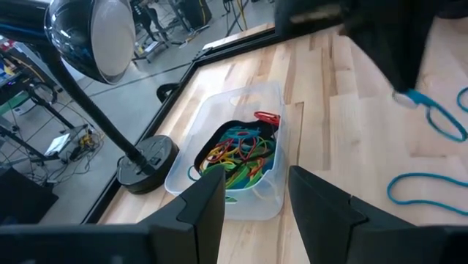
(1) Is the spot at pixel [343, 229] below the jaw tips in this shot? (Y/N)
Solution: Y
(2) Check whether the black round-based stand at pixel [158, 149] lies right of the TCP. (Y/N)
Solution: N
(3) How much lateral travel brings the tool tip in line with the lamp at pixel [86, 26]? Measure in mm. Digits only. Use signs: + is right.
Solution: -178
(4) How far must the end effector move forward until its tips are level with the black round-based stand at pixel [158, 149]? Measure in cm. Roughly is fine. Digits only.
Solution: 33
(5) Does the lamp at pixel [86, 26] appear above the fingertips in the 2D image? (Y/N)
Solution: Y
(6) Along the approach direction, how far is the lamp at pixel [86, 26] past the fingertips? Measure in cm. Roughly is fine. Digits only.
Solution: 19
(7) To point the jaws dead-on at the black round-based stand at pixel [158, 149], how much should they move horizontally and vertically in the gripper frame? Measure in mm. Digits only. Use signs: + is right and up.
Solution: (-163, -130)
